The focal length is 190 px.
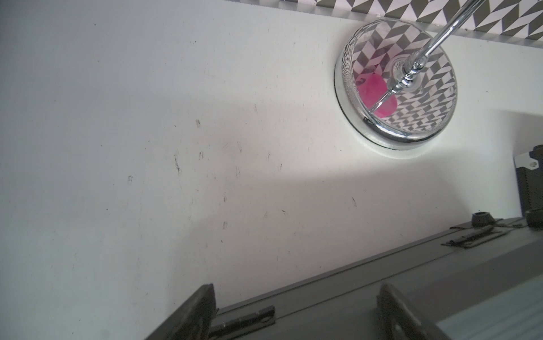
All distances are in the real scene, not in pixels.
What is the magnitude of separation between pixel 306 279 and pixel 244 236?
68 mm

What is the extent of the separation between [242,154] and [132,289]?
0.143 metres

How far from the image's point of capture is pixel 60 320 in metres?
0.149

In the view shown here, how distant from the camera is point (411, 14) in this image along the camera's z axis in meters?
0.280

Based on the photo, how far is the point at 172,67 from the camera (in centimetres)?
20.3

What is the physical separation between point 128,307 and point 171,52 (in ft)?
0.764

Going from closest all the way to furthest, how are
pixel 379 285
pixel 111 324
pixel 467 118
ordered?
pixel 379 285, pixel 111 324, pixel 467 118

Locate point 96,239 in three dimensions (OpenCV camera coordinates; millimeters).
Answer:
(-156, 52, 162)

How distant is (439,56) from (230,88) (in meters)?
0.265

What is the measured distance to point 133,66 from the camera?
0.197m

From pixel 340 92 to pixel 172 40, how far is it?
19.5 cm

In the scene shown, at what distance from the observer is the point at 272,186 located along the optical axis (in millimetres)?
194

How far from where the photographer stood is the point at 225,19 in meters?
0.225

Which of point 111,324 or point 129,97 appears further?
point 129,97

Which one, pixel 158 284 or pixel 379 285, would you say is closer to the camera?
pixel 379 285

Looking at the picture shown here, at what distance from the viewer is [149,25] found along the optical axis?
20.9 centimetres

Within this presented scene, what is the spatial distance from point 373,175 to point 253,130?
14.2 cm

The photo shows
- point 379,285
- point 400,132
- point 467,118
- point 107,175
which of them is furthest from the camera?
point 467,118

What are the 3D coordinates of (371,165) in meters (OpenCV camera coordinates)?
(0.106, -0.009, 0.218)

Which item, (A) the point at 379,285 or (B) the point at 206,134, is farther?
(B) the point at 206,134

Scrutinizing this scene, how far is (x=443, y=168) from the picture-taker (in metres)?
0.233

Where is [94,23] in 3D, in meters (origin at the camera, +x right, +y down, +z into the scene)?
(-0.194, -0.148, 0.200)

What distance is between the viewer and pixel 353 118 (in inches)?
8.58
